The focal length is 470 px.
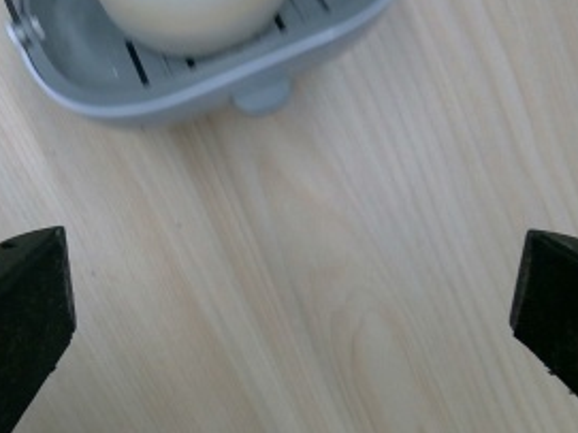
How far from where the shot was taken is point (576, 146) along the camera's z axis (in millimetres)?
237

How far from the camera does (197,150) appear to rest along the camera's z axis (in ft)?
0.659

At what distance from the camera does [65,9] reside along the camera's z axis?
180 mm

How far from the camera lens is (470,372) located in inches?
9.47

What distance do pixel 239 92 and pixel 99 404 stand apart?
0.504 feet

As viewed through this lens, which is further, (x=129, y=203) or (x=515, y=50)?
(x=515, y=50)

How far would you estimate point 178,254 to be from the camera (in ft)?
0.670

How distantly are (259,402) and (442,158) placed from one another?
0.472 feet

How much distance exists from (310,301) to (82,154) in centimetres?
12.2

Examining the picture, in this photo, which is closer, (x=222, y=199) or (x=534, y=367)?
(x=222, y=199)

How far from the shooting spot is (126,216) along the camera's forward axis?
198 mm

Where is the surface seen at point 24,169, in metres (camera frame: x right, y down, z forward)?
(-0.112, -0.020, 0.187)

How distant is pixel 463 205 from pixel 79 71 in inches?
7.20

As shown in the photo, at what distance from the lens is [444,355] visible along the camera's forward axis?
0.776 feet

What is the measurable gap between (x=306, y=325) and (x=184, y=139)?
0.336 ft

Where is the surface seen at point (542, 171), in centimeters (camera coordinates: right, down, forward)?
(12.3, -2.2, 23.5)

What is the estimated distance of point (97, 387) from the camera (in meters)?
0.204

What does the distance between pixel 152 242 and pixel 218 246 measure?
0.029 meters

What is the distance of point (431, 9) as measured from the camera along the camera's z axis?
21.5 centimetres

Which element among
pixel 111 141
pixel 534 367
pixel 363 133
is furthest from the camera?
pixel 534 367

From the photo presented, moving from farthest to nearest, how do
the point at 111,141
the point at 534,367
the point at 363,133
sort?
the point at 534,367 → the point at 363,133 → the point at 111,141

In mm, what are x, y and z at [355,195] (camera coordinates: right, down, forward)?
(30, -10, 218)
